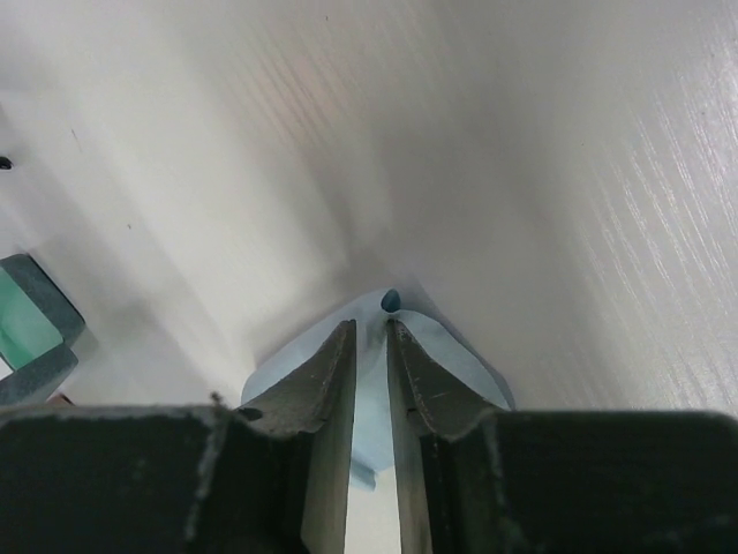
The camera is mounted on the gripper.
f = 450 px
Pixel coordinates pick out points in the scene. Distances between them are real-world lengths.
Please determine how far apart the spot at (x=635, y=54) and the spot at (x=358, y=85) are. Answer: 6.7 cm
How far away from the viewer does the spot at (x=635, y=54) sit? Answer: 9.1 cm
Is the spot at (x=145, y=226) located more distant from the camera compared to the spot at (x=517, y=468)? (yes/no) Answer: yes
Which has the larger distance to the camera, the spot at (x=198, y=206) or the spot at (x=30, y=274)? Answer: the spot at (x=30, y=274)
If I'm looking through this camera, how far away is the spot at (x=358, y=85)? Answer: 12.5 cm
Depth estimate for the spot at (x=208, y=161), please. Answer: 16.9 cm
